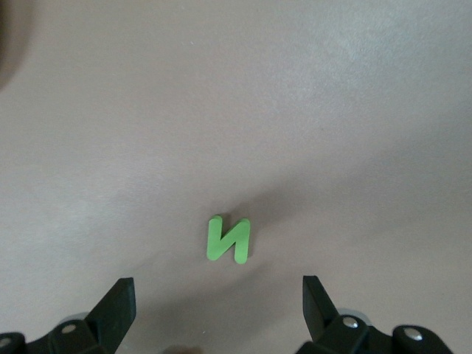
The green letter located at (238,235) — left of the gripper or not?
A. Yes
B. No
B. No
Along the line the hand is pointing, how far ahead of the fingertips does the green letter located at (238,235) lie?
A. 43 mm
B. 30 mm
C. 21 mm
A. 43 mm
